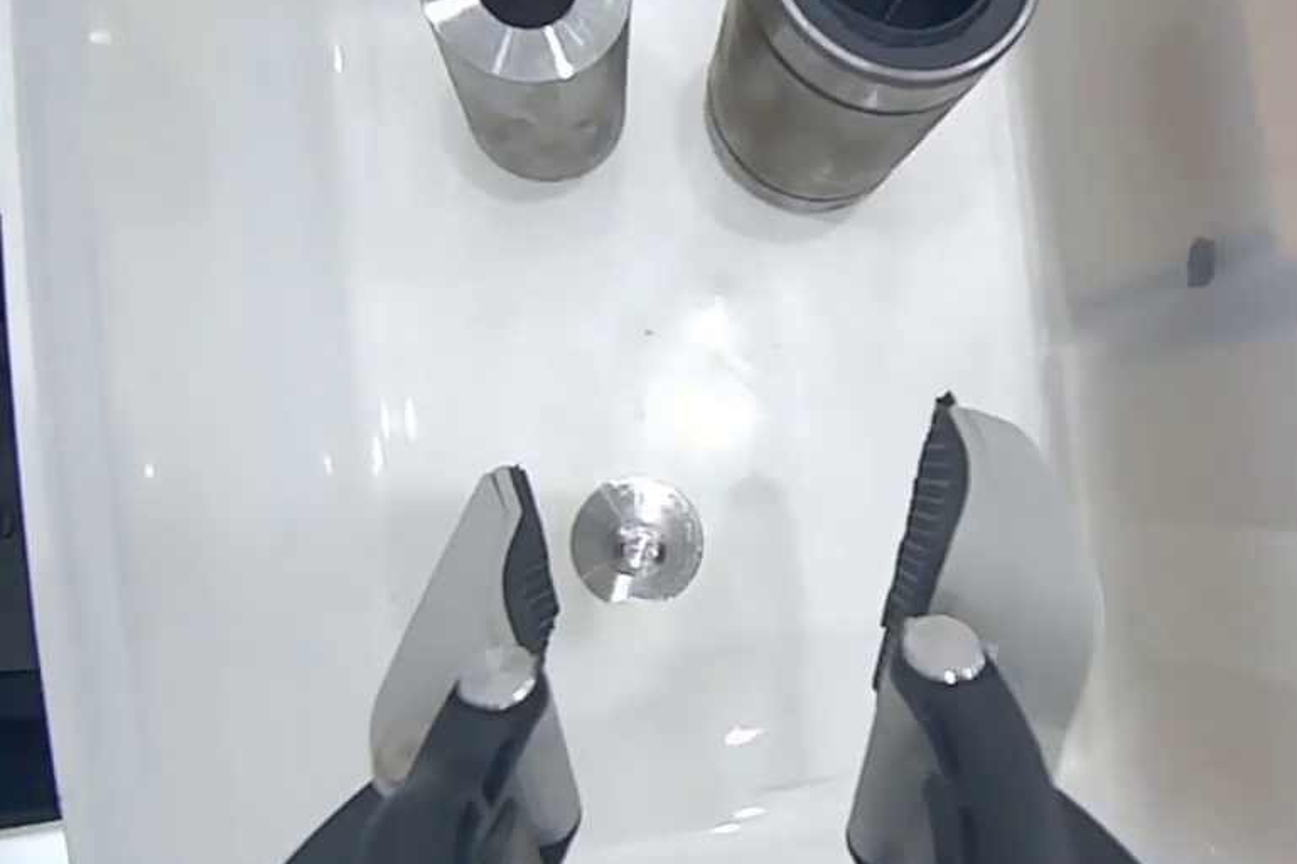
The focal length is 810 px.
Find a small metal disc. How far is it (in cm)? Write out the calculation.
Pixel: (635, 542)
Edge pixels: (570, 543), (702, 535)
Size in pixels = √((702 - 570)² + (543 - 535)²) = 132 px
True size ≈ 3.1 cm
Distance = focal length × true size / size in pixels = 810 × 3.1 / 132 = 19.0 cm
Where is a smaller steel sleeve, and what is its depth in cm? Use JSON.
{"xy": [528, 27], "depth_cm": 15.0}
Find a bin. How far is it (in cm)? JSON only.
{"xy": [1220, 456], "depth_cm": 16.0}
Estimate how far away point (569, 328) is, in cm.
19.3
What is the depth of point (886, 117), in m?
0.15
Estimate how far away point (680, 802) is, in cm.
19.6
